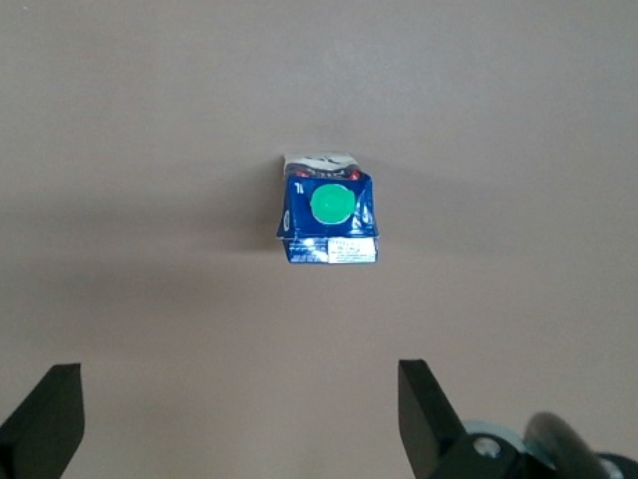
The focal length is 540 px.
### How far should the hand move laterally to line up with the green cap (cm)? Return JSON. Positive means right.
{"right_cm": 5.9}

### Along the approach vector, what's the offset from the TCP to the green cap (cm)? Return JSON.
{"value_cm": 27.0}

